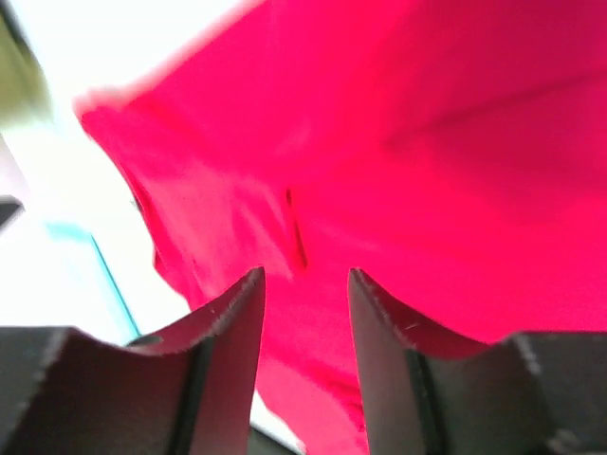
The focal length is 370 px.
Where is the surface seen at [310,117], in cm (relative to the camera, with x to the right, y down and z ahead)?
(0.6, -5.9, 21.5)

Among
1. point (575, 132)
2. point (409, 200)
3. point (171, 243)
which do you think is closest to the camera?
point (575, 132)

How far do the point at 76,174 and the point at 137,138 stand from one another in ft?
0.689

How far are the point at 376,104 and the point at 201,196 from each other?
0.639ft

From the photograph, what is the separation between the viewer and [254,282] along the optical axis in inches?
4.90

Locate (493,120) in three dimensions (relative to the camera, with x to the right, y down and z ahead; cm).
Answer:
(9.1, -4.5, 16.7)

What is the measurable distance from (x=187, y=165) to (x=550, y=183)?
267mm

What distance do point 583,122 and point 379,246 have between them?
0.129 metres

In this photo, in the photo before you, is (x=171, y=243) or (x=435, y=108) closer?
(x=435, y=108)

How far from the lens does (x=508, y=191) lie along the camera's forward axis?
0.177 m

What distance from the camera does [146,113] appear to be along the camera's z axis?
0.317m

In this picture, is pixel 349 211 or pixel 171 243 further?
pixel 171 243

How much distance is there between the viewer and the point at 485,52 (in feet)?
0.514

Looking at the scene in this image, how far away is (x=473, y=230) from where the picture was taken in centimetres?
19.6

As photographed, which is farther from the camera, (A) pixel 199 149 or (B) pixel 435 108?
(A) pixel 199 149

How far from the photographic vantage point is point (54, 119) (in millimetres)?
453

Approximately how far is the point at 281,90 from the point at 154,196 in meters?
0.222

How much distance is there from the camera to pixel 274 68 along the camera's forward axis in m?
0.217

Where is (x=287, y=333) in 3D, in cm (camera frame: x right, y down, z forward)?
(-1.3, 11.0, 33.7)

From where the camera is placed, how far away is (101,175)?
17.53 inches

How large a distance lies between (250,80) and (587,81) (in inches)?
7.00

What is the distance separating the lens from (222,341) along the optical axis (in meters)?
0.079

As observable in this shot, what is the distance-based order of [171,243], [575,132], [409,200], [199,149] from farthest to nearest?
[171,243] → [199,149] → [409,200] → [575,132]
